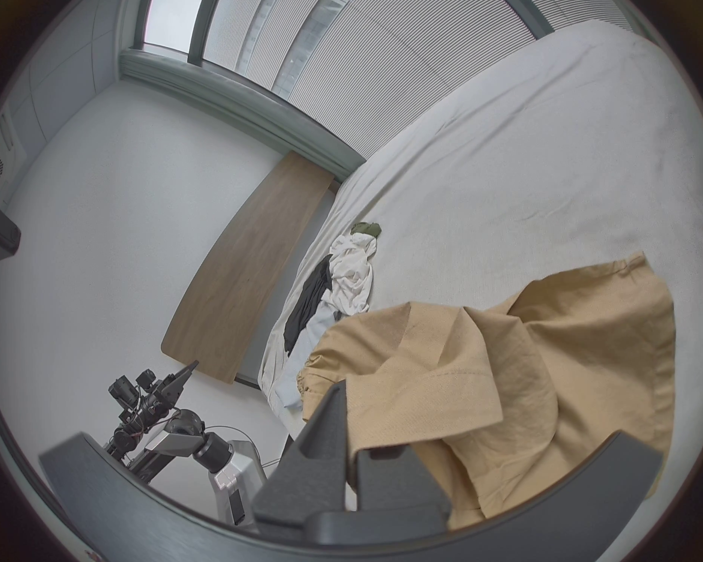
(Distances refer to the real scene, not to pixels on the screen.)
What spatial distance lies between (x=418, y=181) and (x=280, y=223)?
863 mm

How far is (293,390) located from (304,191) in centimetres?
119.3

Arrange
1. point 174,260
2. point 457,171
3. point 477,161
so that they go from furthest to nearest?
1. point 174,260
2. point 457,171
3. point 477,161

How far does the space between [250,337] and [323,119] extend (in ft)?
4.738

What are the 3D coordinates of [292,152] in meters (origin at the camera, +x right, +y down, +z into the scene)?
(-0.434, -0.953, 1.249)

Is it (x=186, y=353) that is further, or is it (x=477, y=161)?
(x=186, y=353)

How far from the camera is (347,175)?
4.419ft

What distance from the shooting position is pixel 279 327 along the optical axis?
831 mm

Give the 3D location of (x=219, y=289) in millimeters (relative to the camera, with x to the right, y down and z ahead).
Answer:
(-658, 40, 849)

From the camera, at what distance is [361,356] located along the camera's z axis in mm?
273

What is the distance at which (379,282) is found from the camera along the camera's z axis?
1.403 feet

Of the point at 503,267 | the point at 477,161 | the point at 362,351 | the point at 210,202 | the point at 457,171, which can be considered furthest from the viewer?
the point at 210,202

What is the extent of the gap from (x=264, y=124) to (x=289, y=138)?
0.201 m

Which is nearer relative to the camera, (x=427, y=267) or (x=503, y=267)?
(x=503, y=267)

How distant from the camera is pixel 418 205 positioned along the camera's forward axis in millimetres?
435

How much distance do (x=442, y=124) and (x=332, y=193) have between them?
1.042m

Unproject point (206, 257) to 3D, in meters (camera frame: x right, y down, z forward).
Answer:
(-0.741, -0.122, 0.847)

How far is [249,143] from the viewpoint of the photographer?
1.152m

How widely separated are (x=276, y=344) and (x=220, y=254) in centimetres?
55.1

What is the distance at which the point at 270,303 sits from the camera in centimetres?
99.5

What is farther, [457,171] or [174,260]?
[174,260]

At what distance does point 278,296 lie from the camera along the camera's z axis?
1026 millimetres

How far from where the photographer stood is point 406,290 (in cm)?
34.4
